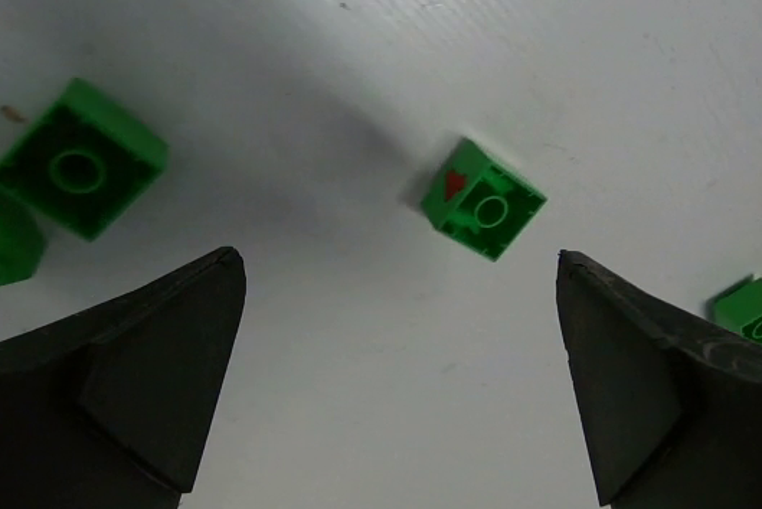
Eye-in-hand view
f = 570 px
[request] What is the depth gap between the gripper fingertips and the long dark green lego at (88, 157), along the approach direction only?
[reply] 24 mm.
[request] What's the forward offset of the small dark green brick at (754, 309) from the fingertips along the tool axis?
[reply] 61 mm.
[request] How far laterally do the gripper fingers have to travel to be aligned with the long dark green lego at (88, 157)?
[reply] Left: 86 mm.
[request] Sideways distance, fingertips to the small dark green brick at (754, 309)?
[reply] Right: 181 mm.
